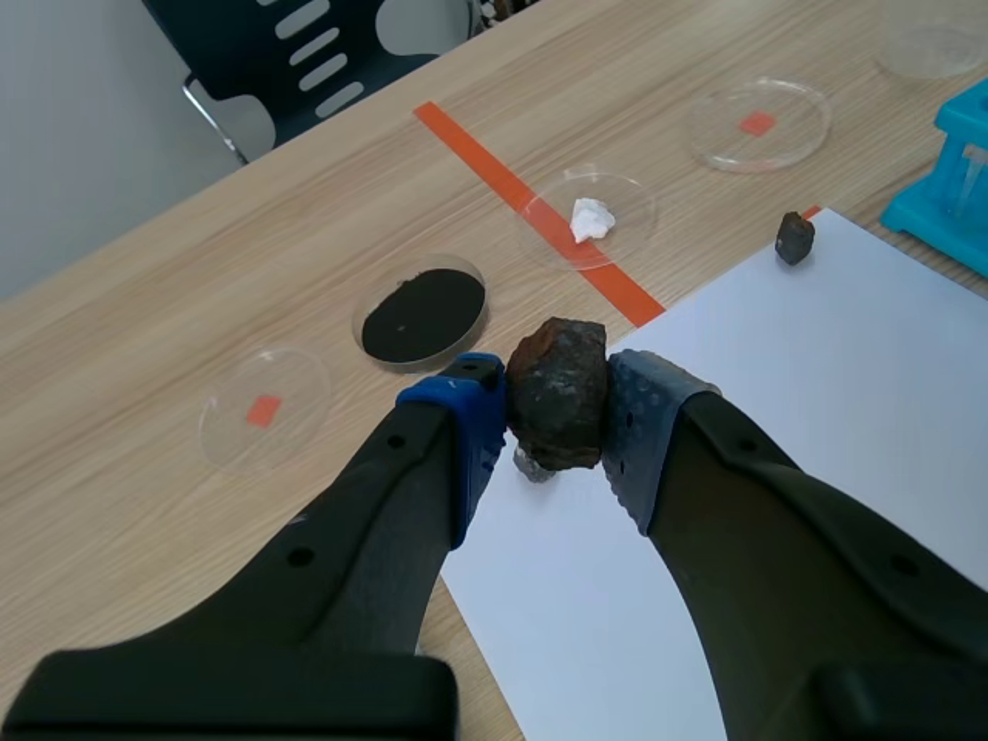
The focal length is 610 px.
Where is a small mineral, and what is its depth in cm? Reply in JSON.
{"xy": [558, 369], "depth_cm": 12.4}
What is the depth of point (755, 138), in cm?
39.9
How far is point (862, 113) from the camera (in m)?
0.388
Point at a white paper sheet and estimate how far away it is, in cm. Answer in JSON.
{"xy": [852, 351], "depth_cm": 29.6}
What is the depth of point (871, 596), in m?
0.069
